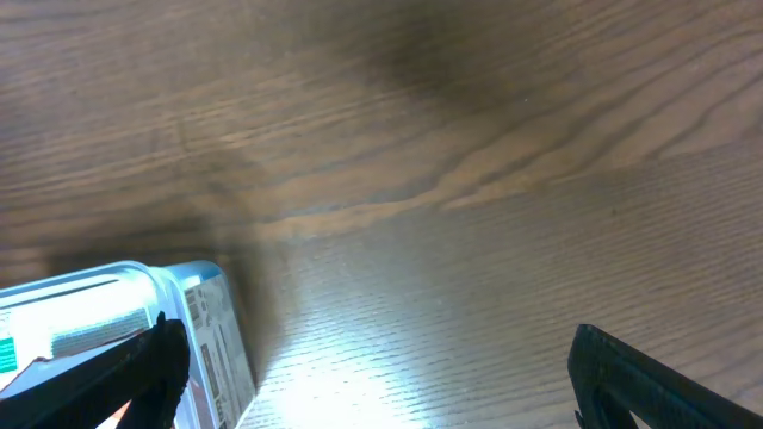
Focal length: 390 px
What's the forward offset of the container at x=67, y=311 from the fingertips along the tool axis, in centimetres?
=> 10.2 centimetres
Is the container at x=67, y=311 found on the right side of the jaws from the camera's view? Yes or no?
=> no
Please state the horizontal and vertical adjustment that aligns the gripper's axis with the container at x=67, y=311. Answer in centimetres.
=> left by 17.7 centimetres, down by 7.1 centimetres
